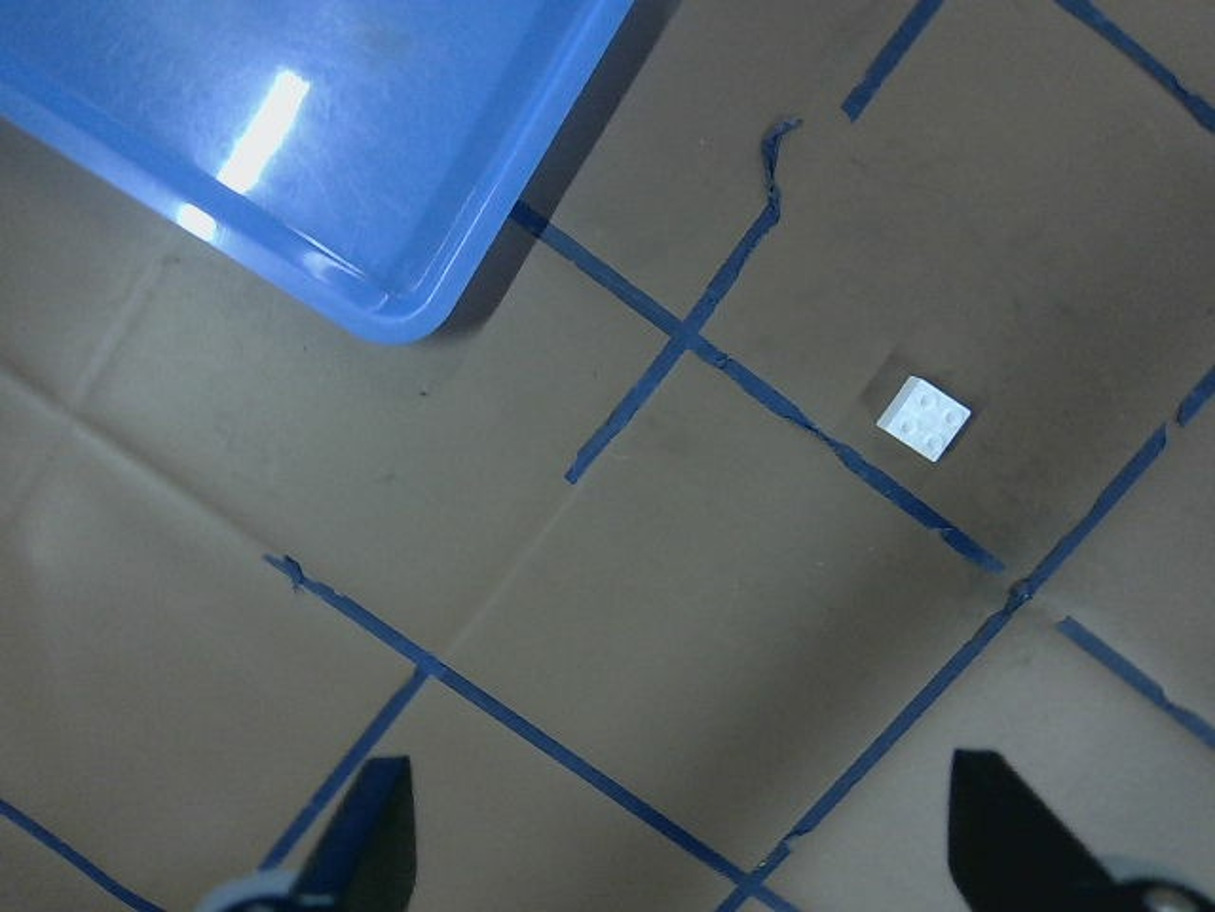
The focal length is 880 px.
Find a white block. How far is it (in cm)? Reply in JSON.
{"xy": [925, 418], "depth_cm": 45.2}
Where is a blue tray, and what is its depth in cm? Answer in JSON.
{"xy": [352, 143], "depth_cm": 45.2}
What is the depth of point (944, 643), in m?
0.50
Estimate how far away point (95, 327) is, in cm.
47.9
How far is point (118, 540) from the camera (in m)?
0.51
